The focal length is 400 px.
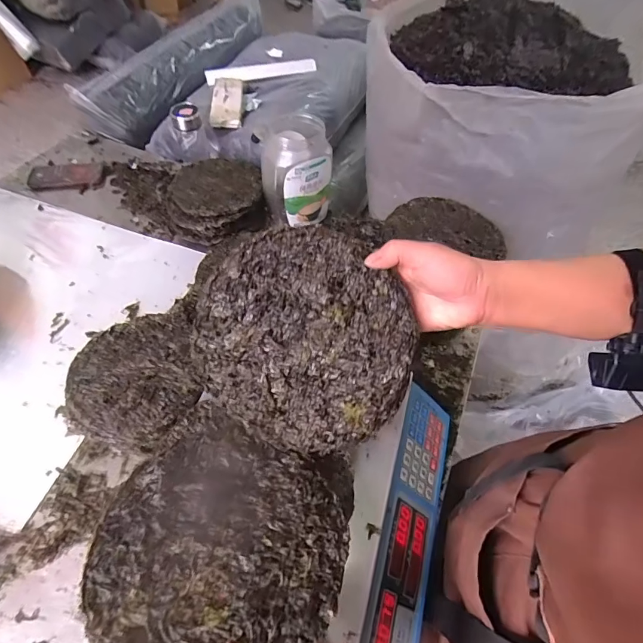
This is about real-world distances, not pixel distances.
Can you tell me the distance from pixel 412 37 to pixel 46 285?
857mm

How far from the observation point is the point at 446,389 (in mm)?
683

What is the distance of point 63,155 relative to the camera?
3.290ft

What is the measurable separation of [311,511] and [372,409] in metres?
0.104

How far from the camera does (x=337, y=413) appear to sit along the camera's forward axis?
363mm

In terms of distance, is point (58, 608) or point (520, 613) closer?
point (520, 613)

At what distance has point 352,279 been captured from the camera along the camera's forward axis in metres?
0.340

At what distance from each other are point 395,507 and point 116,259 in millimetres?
704

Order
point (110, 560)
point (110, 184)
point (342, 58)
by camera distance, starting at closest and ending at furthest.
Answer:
point (110, 560) → point (110, 184) → point (342, 58)

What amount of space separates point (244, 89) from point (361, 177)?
38.5 centimetres

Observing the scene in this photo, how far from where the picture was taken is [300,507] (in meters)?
0.349

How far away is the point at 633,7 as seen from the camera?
902 mm

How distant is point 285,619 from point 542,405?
78.4 centimetres

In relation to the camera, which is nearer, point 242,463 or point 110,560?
point 110,560

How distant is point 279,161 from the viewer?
2.482 feet

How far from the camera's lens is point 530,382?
1.264 m

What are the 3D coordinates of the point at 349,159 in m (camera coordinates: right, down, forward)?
(0.084, -0.486, 1.190)

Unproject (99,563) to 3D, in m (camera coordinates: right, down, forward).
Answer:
(-0.166, 0.181, 0.295)

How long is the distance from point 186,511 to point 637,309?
0.399 meters

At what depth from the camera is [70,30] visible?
2.128 m

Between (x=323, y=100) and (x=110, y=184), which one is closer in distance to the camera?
(x=110, y=184)

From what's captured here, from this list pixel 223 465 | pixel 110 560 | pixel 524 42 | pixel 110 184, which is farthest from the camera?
pixel 110 184

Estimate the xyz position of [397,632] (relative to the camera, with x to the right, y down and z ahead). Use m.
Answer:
(0.076, 0.314, 0.400)
